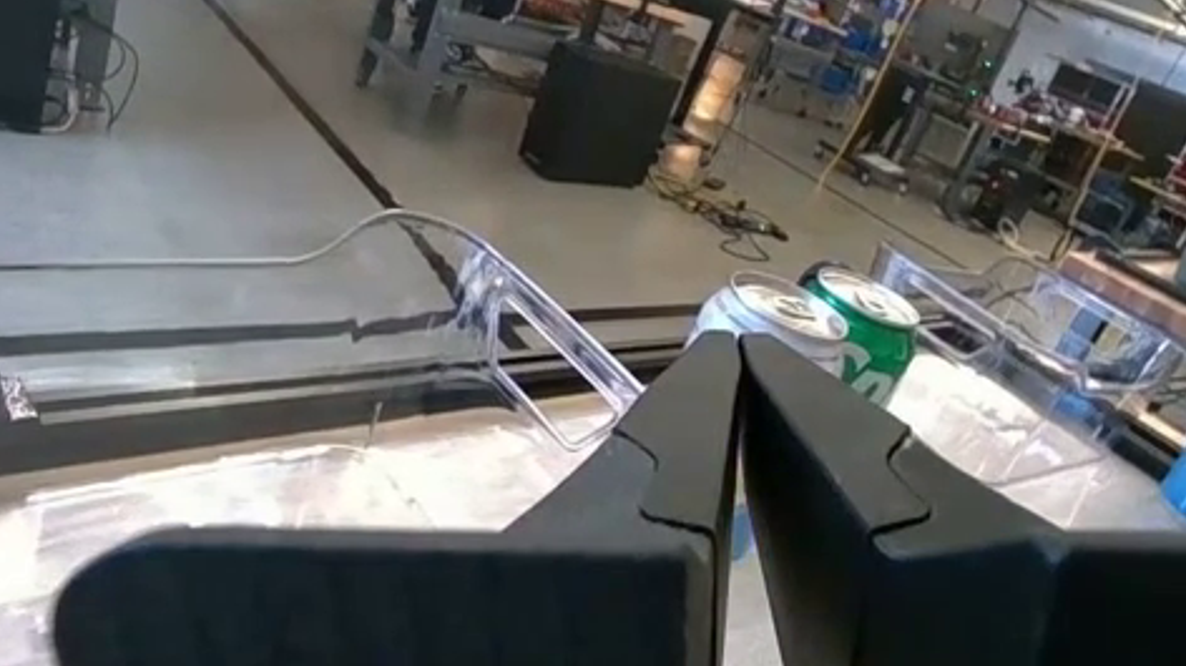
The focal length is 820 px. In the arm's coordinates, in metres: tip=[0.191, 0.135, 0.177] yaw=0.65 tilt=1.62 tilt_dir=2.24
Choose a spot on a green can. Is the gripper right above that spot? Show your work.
Green can: pixel (883, 320)
Where the gripper would land: below the picture
Offset right in the picture ≈ 0.124 m
Offset up in the picture ≈ 0.267 m
Picture right, in the arm's axes = (cos(yaw), sin(yaw)) = (cos(0.65), sin(0.65)) = (0.796, 0.605)
Picture up, in the arm's axes = (-sin(yaw), cos(yaw)) = (-0.605, 0.796)
Move = offset right * picture right + offset up * picture up = 0.124 * (0.796, 0.605) + 0.267 * (-0.605, 0.796) = (-0.063, 0.288) m
Goal = tip + move = (0.191, 0.135) + (-0.063, 0.288) = (0.128, 0.423) m
Length of the move = sqrt((-0.063)^2 + 0.288^2) = 0.295 m
Lined up (within 0.02 m)? 0.295 >= 0.02, so no
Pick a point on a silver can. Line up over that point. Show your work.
Silver can: pixel (760, 305)
Where the gripper would land: below the picture
Offset right in the picture ≈ 0.052 m
Offset up in the picture ≈ 0.218 m
Picture right, in the arm's axes = (cos(yaw), sin(yaw)) = (cos(0.65), sin(0.65)) = (0.796, 0.605)
Picture up, in the arm's axes = (-sin(yaw), cos(yaw)) = (-0.605, 0.796)
Move = offset right * picture right + offset up * picture up = 0.052 * (0.796, 0.605) + 0.218 * (-0.605, 0.796) = (-0.090, 0.205) m
Goal = tip + move = (0.191, 0.135) + (-0.090, 0.205) = (0.101, 0.340) m
Length of the move = sqrt((-0.090)^2 + 0.205^2) = 0.224 m
Lined up before the move (within 0.02 m)? 0.224 >= 0.02, so no
